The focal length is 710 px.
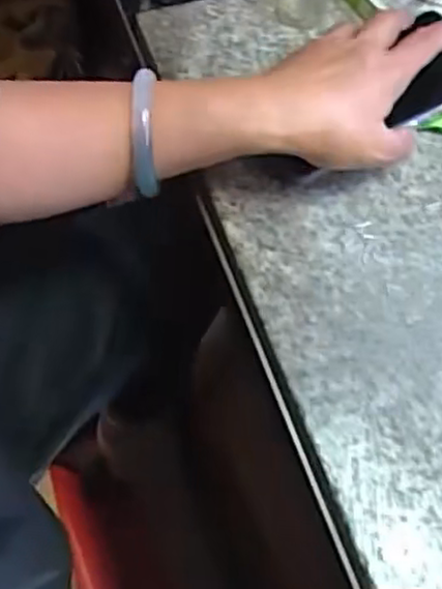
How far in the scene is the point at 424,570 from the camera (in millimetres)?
353

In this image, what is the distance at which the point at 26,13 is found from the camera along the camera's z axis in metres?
1.26

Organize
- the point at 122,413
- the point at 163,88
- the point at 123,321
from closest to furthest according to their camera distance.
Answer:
the point at 163,88 → the point at 123,321 → the point at 122,413

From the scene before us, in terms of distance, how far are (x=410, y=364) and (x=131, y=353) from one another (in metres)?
0.25

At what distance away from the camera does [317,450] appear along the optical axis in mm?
372

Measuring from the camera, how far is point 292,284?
0.41 m

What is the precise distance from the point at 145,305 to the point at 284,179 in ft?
0.54

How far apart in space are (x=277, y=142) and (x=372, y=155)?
0.06 metres

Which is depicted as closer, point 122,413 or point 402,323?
point 402,323

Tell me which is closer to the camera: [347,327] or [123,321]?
[347,327]

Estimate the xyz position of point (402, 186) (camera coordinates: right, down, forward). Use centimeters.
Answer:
(11.4, -6.9, 44.4)

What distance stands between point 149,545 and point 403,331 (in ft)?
2.38

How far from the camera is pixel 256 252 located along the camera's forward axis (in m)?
0.42

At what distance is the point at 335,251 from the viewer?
42.1 centimetres

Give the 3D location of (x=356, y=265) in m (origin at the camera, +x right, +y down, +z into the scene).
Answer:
(0.079, -0.018, 0.417)

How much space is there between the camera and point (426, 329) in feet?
1.32

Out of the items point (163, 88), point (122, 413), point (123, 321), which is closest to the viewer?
point (163, 88)

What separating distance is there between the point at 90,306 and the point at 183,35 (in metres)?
0.22

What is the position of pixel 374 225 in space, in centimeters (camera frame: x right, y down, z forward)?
(9.3, -4.3, 43.0)

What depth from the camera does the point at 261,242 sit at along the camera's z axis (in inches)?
16.56

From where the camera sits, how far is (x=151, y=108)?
0.38 metres

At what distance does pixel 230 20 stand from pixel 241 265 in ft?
0.67
